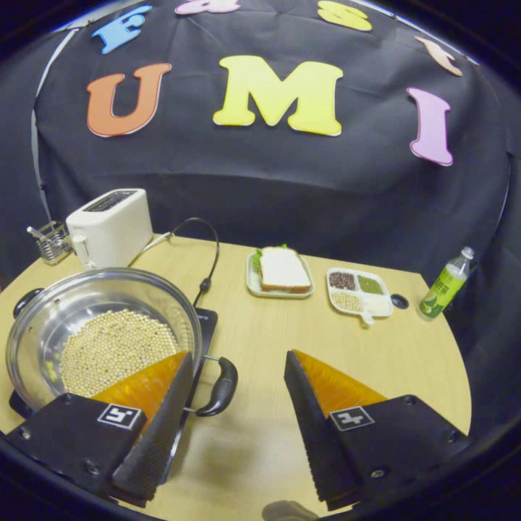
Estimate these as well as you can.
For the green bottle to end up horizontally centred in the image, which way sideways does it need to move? left
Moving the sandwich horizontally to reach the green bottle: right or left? right
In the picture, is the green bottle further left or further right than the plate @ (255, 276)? right
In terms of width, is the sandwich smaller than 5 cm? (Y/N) N
